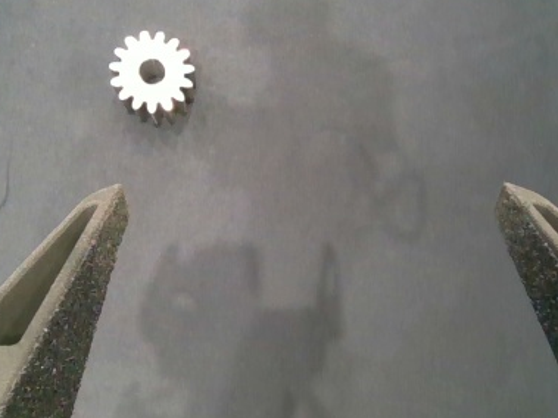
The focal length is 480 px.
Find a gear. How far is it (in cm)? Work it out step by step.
Location: (153, 72)
Opposite edges: (151, 37), (151, 119)
Size in the image = 119 − 37 = 82 px
Real size ≈ 5.0 cm
Distance = focal length × real size / size in the image = 480 × 5.0 / 82 = 29.3 cm
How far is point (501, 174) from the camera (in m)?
0.344
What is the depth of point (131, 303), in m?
0.311
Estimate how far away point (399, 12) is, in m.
0.339
